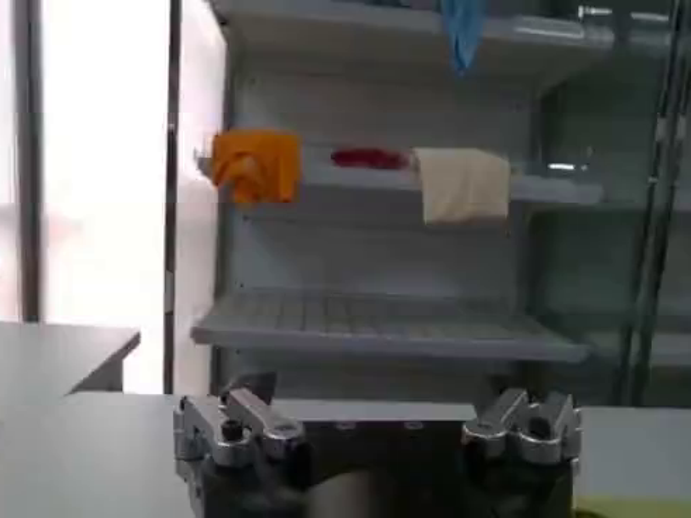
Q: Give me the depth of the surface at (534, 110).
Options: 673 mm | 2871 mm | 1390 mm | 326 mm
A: 1390 mm
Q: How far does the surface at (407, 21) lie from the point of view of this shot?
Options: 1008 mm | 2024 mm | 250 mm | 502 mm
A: 1008 mm
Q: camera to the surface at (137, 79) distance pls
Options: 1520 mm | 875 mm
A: 1520 mm
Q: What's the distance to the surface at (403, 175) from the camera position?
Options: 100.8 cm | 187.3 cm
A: 100.8 cm
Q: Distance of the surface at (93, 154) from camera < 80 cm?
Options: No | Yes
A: No
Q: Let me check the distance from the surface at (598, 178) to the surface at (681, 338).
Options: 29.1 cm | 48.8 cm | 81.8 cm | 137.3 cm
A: 48.8 cm
